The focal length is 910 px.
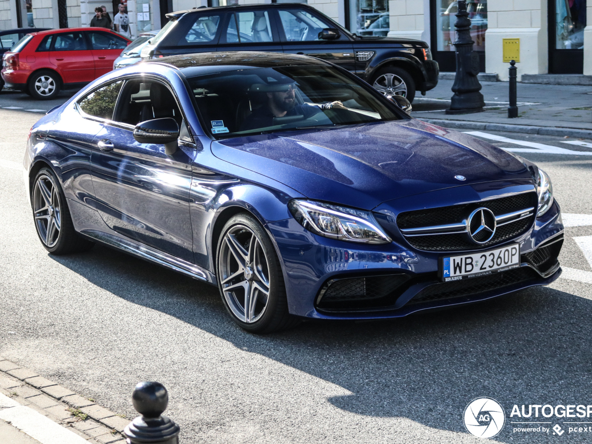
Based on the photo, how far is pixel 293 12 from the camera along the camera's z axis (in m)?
15.5

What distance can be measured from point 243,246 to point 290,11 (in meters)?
11.1

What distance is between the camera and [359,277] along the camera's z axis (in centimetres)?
458

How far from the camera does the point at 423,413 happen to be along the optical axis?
3.93m

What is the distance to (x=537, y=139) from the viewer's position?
40.7 feet

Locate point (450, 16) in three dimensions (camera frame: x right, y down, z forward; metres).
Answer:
(3.75, -5.00, 22.22)

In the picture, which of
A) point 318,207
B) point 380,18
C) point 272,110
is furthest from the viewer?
point 380,18

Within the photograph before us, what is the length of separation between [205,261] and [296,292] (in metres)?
0.86

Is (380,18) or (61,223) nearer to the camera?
(61,223)

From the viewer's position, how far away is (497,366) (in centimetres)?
442

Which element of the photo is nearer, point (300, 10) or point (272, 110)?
point (272, 110)

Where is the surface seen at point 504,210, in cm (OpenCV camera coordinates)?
(112, -6, 488)

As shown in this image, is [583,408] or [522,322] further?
[522,322]

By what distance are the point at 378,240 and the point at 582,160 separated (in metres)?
6.62

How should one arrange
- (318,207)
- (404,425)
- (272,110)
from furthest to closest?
(272,110)
(318,207)
(404,425)

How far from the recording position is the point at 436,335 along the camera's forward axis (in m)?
4.88

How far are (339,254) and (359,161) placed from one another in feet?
2.08

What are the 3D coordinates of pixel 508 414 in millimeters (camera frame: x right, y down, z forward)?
(907, 819, 3889)

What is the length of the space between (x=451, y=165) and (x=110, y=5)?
33388 millimetres

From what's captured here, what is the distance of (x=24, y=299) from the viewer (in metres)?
6.04

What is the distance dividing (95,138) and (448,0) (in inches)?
680

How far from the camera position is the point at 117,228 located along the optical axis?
6218mm

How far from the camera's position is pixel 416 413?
12.9 feet
